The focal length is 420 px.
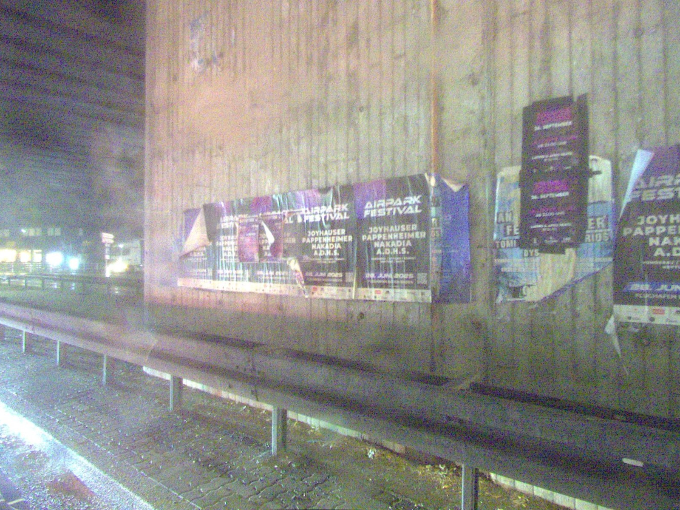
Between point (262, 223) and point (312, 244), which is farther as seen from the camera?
point (262, 223)

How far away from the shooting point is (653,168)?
2.13 meters

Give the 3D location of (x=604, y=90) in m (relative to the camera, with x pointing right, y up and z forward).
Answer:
(1.35, 0.82, 2.25)

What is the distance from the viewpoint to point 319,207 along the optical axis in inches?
131

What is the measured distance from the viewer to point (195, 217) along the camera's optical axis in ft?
14.2

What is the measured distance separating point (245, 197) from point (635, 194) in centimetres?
288

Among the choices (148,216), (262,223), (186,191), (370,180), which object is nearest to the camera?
(370,180)

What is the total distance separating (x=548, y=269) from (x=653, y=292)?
1.51 ft

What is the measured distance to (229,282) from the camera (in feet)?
13.1

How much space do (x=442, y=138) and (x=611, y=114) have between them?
3.00ft

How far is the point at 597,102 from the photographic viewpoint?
228 cm

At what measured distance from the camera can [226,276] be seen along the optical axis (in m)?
3.97

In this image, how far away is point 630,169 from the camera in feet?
7.18

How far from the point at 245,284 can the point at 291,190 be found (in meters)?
0.98

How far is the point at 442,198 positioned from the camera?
2.75 metres

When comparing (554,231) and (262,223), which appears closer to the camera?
(554,231)

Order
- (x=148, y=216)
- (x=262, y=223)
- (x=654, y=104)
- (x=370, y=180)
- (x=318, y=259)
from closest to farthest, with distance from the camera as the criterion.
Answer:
1. (x=654, y=104)
2. (x=370, y=180)
3. (x=318, y=259)
4. (x=262, y=223)
5. (x=148, y=216)

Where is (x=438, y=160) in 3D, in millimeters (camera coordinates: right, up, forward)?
(639, 599, 2791)

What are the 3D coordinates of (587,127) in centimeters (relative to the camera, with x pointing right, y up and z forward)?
(129, 65, 228)

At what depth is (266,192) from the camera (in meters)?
3.73

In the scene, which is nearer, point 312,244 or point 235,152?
point 312,244

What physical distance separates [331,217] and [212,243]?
1.50m

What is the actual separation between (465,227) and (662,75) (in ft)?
3.89
